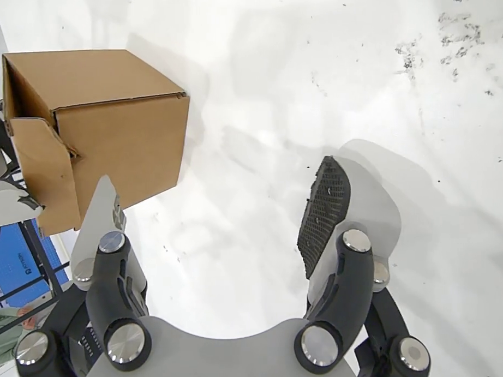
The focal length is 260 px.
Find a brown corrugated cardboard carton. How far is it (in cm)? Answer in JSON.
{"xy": [83, 115], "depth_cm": 12.4}
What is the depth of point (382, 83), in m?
0.10
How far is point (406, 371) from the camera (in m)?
0.06
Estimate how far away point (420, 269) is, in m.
0.11
